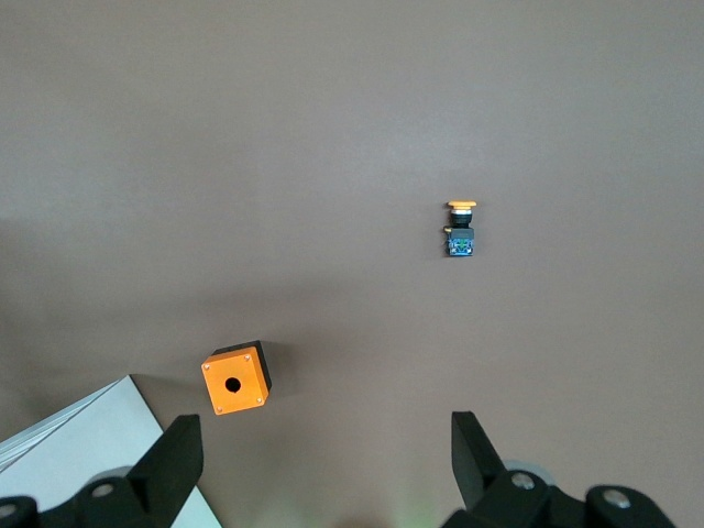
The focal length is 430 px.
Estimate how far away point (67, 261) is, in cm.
62.9
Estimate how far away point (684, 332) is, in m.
0.65
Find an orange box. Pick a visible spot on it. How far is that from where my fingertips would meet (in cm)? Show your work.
Where the fingertips would meet: pixel (326, 420), depth ≈ 16.4 cm
Orange box: pixel (235, 373), depth ≈ 58.9 cm
Forward = object depth - fingertip depth = 58.9 - 16.4 = 42.5 cm
Right of the fingertips ≈ -15.3 cm
Down from the fingertips ≈ 9.0 cm
Straight-line distance = √(forward² + right² + down²) = √(42.5² + (-15.3)² + 9.0²) = 46.1 cm
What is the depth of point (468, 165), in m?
0.61
